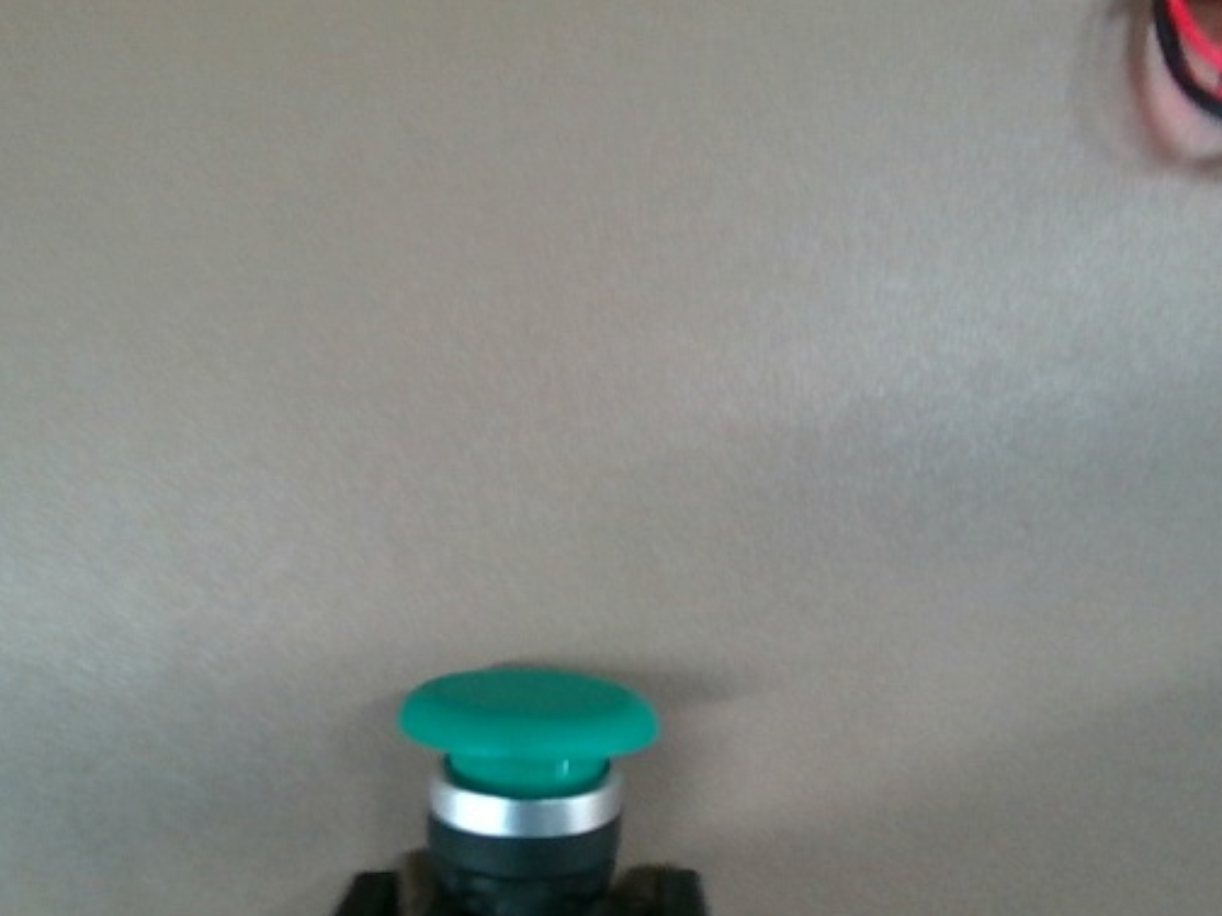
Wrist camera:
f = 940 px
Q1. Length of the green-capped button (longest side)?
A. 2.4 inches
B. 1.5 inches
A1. B

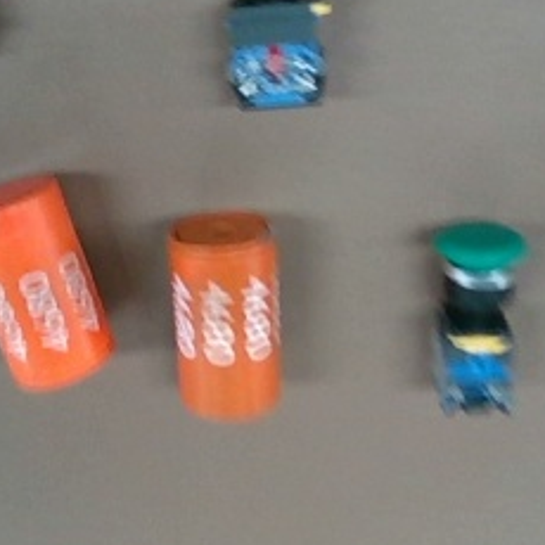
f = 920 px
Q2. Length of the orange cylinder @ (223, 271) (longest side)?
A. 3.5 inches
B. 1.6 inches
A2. A

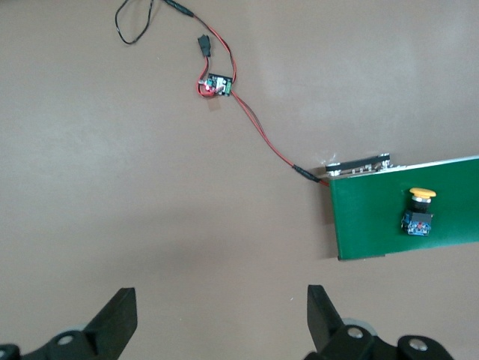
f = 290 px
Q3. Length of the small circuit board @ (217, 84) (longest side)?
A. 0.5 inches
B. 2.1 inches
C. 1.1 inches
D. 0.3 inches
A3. B

